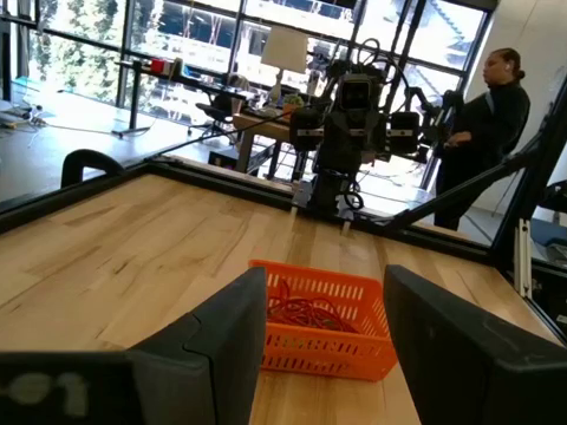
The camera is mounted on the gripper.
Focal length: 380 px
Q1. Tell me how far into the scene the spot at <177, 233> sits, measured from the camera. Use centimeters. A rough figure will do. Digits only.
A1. 56

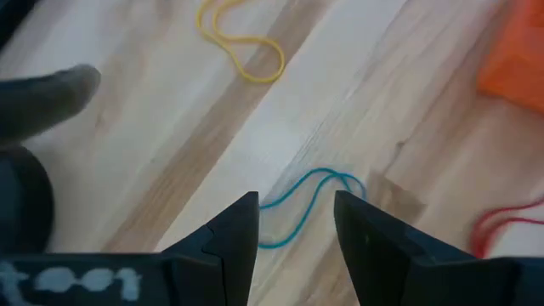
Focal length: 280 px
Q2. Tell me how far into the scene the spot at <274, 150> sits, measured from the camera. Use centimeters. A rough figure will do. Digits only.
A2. 19

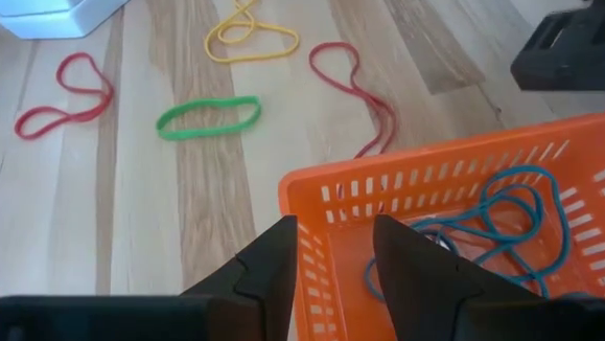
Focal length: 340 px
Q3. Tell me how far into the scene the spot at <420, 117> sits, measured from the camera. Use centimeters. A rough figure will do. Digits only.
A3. 22

